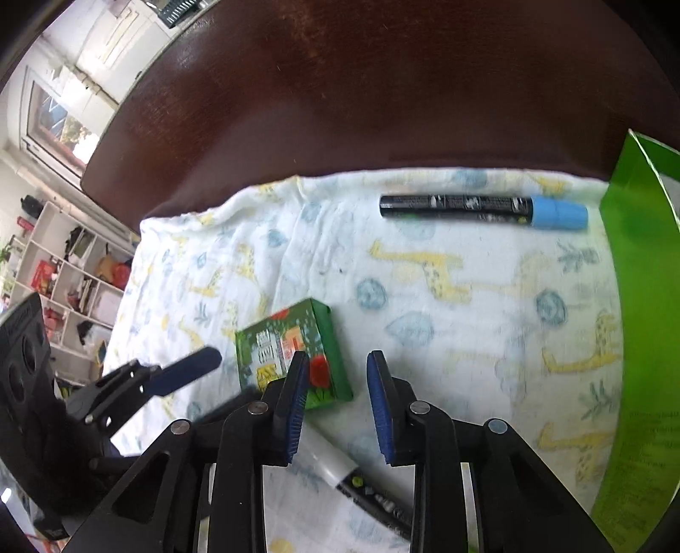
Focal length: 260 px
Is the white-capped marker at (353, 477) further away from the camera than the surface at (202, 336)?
no

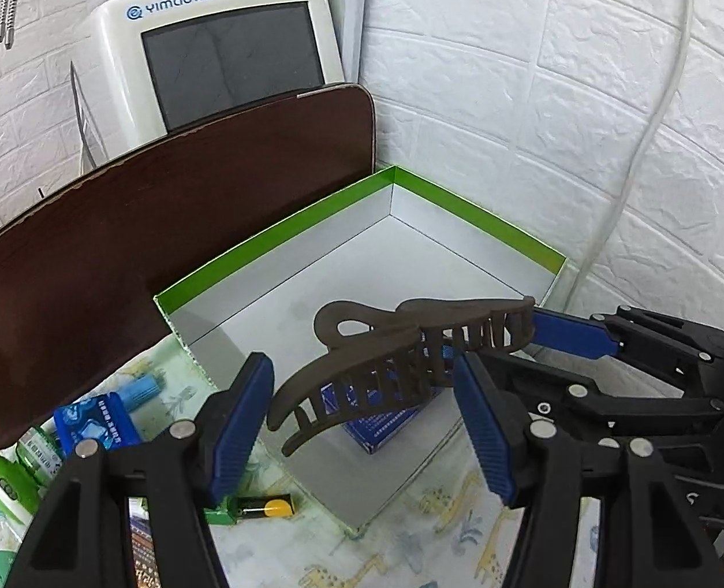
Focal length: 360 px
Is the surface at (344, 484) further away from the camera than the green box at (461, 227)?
no

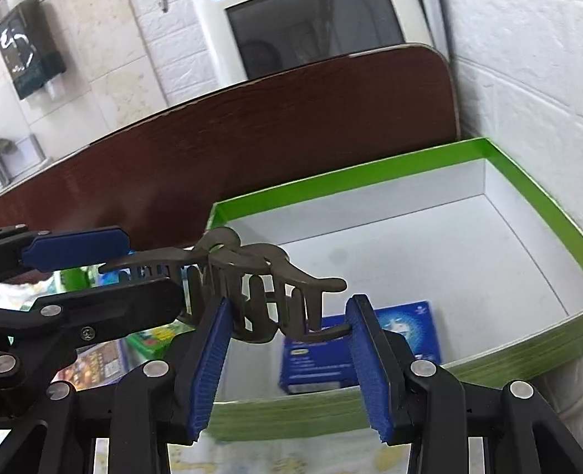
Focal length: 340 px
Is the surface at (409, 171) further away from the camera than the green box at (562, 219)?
yes

